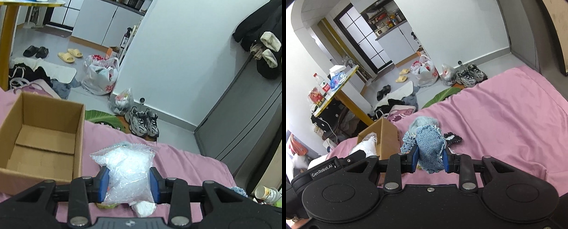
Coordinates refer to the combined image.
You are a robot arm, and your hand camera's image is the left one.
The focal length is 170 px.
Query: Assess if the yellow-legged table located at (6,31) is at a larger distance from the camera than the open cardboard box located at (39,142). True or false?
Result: True
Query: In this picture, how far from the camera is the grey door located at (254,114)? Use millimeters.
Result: Approx. 1077 mm
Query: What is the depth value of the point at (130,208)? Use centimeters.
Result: Approx. 32.5 cm
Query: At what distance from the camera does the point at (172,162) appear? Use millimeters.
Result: Approx. 490 mm
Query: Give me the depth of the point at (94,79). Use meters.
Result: Approx. 1.337 m
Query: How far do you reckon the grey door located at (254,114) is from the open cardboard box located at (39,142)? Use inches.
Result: Approx. 51.3 in
